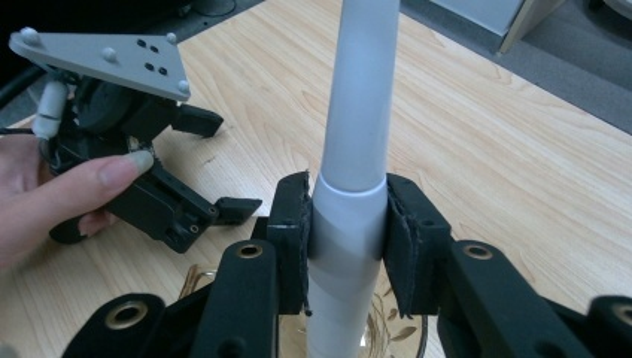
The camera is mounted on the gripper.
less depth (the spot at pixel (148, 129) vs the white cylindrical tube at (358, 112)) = The white cylindrical tube at (358, 112)
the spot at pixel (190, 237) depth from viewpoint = 19.5 cm
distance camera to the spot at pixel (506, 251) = 24.1 cm
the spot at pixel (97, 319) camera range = 5.5 cm
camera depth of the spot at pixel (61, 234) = 23.5 cm
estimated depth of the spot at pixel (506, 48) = 124.1 cm
